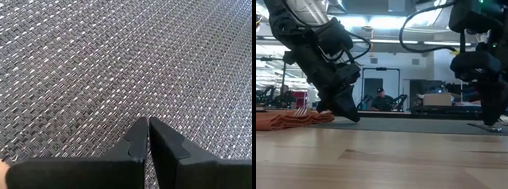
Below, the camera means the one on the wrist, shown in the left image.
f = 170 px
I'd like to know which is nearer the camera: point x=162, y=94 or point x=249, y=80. point x=162, y=94
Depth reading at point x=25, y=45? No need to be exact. 10 centimetres
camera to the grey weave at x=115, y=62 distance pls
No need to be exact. 12 centimetres
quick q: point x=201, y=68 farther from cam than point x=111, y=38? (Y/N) Y
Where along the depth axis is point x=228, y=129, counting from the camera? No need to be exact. 14 centimetres
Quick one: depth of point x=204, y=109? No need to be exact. 14 centimetres
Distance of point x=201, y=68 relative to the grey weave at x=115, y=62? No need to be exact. 8 centimetres
